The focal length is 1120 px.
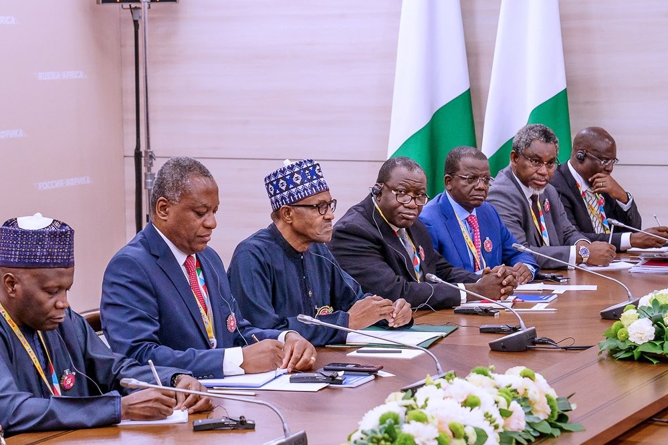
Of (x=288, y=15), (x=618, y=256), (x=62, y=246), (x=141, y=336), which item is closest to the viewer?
(x=62, y=246)

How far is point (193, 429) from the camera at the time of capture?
2.64 meters

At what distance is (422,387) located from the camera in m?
2.41

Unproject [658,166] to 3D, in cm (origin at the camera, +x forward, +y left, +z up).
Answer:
(673, -192, 33)

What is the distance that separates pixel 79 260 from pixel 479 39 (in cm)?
295

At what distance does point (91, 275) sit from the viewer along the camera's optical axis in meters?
7.42

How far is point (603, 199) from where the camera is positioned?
6.56 metres

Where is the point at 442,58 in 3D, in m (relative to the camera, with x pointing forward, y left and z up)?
(6.83, -0.66, 0.99)

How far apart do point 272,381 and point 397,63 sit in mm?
4002

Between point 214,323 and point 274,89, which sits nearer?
point 214,323

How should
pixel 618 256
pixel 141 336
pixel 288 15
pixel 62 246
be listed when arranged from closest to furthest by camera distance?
pixel 62 246 → pixel 141 336 → pixel 618 256 → pixel 288 15

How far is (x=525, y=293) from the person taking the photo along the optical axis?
4.67 meters

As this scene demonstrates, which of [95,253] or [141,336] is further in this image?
[95,253]

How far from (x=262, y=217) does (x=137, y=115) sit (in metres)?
1.07

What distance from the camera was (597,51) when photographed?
6.82 m

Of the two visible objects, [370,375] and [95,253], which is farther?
[95,253]

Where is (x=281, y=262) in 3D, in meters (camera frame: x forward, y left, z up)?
(3.97, 0.19, -0.14)

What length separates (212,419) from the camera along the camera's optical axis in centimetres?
269

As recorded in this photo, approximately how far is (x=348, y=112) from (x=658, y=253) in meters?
2.32

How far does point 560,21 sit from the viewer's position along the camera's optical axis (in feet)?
22.3

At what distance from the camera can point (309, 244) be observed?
13.4 ft

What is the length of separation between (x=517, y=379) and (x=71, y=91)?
17.7 ft

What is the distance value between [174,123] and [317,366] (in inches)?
182
